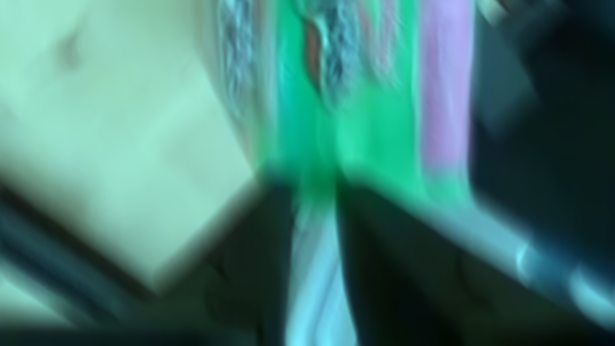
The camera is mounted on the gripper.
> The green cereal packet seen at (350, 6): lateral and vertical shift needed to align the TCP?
0.2 inches to the right, then 1.4 inches up
